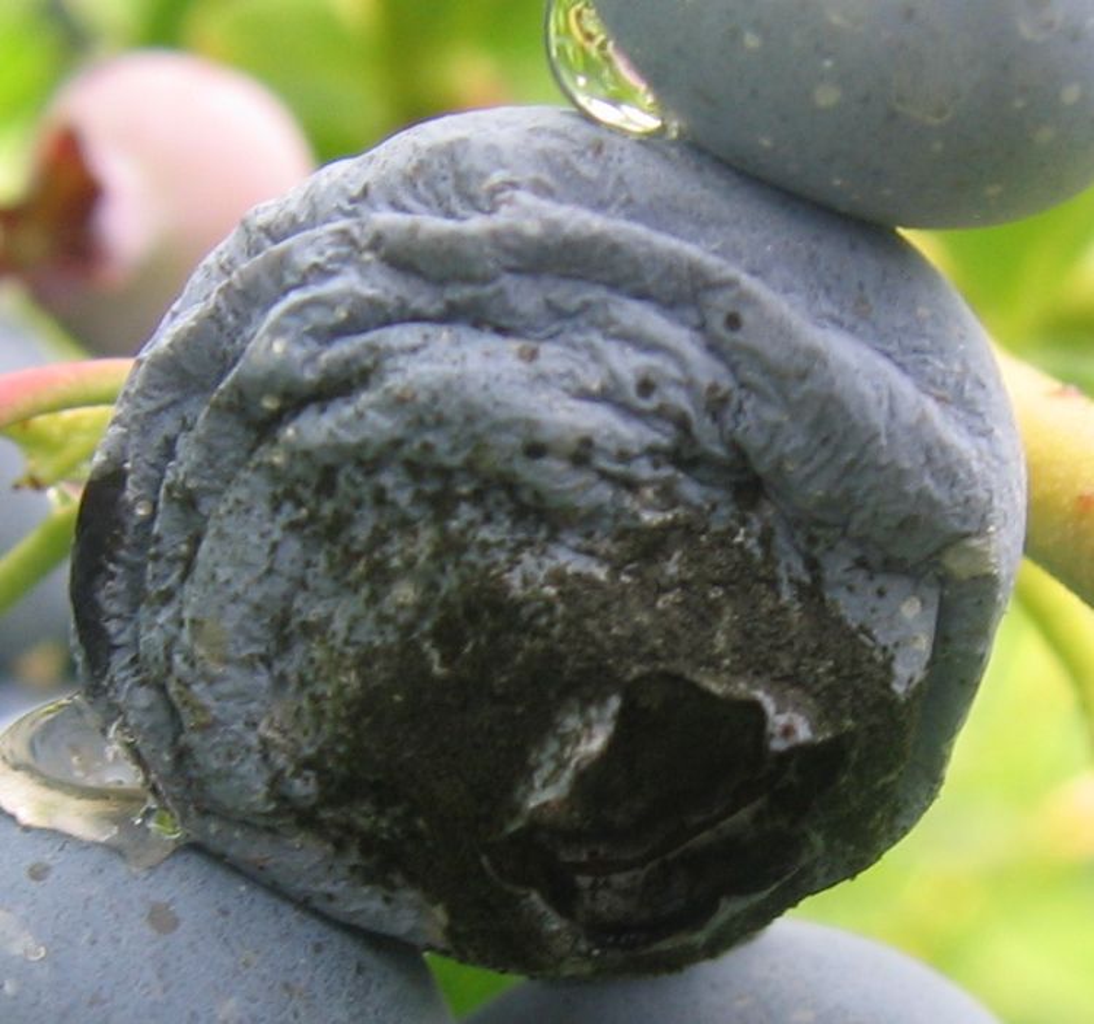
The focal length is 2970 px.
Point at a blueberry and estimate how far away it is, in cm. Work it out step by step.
Location: (547, 546)
Edges: (73, 582), (1021, 502)
Apparent size = sqrt((1021 - 73)^2 + (582 - 502)^2) = 951 px
Actual size ≈ 1.5 cm
Depth = focal length * actual size / apparent size = 2970 * 1.5 / 951 = 4.7 cm
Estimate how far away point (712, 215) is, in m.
0.047
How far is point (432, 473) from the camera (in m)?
0.046
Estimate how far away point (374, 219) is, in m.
0.047
